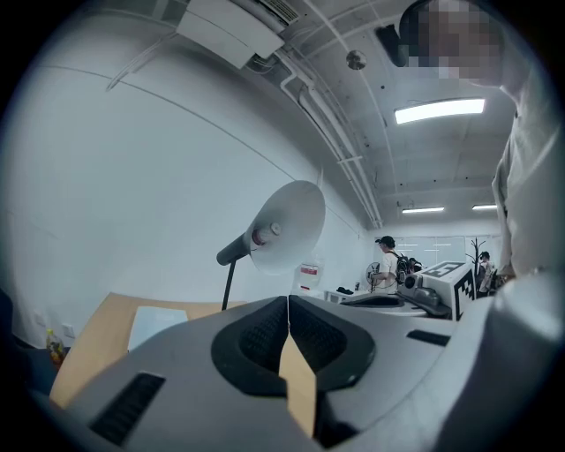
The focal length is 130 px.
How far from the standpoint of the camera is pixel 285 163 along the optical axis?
153.1 centimetres

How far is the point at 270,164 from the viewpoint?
1.36 metres

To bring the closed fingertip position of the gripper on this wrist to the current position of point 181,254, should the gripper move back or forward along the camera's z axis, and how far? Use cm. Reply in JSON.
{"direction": "forward", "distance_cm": 64.4}

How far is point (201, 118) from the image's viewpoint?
2.688 feet

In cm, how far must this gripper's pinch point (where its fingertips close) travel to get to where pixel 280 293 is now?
143.8

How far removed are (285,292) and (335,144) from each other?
2.07 metres

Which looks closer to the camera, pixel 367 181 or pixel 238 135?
pixel 238 135

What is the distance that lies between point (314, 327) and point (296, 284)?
1584mm

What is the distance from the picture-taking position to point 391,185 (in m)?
3.65

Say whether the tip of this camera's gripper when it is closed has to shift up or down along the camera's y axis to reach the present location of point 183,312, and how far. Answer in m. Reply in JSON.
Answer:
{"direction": "down", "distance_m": 0.381}

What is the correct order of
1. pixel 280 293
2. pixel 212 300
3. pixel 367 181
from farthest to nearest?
pixel 367 181, pixel 280 293, pixel 212 300

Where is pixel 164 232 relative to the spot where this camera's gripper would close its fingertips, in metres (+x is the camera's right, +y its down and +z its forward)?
(-0.765, -0.021, 0.573)

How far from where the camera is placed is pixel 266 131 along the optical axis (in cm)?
132.4

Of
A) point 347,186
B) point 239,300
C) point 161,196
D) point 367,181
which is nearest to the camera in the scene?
point 161,196

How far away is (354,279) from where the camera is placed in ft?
11.26

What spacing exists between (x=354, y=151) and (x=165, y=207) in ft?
7.55

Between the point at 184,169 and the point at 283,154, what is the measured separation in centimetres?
113.6

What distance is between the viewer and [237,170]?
107.9cm

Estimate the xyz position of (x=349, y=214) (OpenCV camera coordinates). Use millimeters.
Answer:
(1646, -339, 3148)

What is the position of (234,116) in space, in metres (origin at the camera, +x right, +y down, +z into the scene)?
(-0.482, -1.093, 1.036)

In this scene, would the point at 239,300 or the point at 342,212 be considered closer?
the point at 239,300

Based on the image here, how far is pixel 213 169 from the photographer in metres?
0.93

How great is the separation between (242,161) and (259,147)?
0.947ft

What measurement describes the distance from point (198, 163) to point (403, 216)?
250.73 inches

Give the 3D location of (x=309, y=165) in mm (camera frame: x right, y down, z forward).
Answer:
(396, -957, 1924)

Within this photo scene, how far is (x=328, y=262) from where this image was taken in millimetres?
2226
